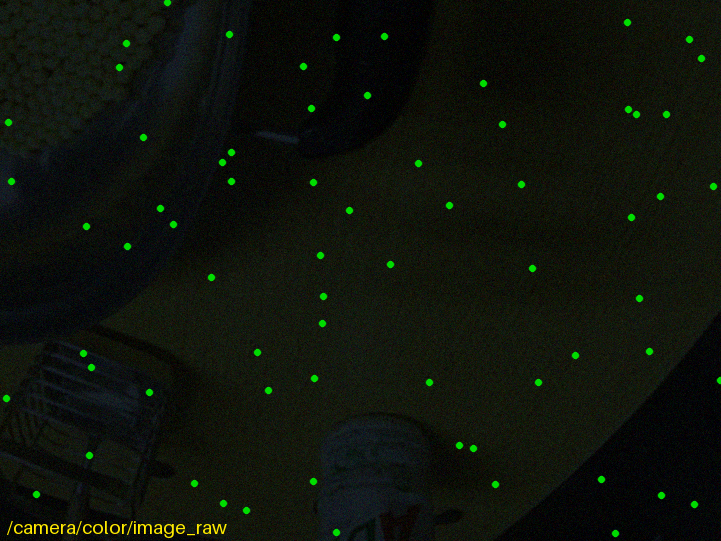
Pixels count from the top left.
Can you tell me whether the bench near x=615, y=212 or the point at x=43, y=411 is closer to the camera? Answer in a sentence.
Of the bench near x=615, y=212 and the point at x=43, y=411, the one in front from the camera's view is the bench near x=615, y=212.
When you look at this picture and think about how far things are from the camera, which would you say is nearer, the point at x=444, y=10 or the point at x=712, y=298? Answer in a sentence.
Between the point at x=444, y=10 and the point at x=712, y=298, the lens is nearest to the point at x=444, y=10.
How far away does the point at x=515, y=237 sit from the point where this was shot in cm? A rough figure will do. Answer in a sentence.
From the lens, the point at x=515, y=237 is about 21 cm away.
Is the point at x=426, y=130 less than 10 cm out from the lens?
no
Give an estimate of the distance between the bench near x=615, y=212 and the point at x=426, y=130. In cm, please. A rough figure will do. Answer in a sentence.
The real-world distance between the bench near x=615, y=212 and the point at x=426, y=130 is approximately 8 cm.
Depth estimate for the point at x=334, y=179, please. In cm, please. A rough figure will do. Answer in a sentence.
The camera is separated from the point at x=334, y=179 by 20 cm.
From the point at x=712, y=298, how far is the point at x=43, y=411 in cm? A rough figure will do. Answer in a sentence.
The vector from the point at x=712, y=298 to the point at x=43, y=411 has a length of 31 cm.
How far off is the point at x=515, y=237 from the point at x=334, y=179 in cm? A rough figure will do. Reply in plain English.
Straight-line distance, the point at x=334, y=179 to the point at x=515, y=237: 7 cm.
